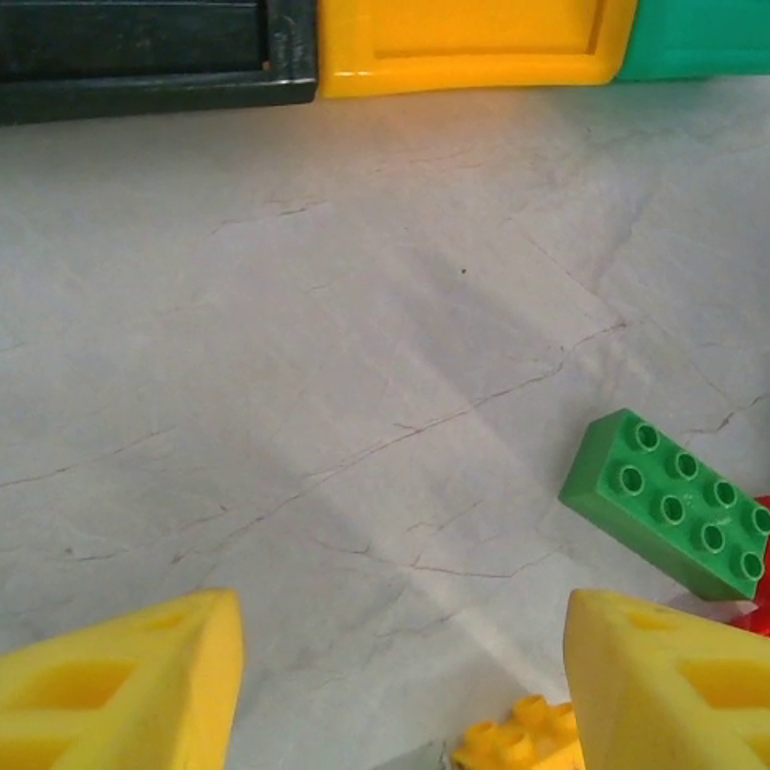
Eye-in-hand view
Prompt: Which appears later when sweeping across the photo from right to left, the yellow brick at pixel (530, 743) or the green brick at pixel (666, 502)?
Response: The yellow brick

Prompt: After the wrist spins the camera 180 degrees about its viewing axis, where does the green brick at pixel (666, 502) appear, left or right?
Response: Left

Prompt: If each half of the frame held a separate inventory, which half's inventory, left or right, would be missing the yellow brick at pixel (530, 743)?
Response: Left

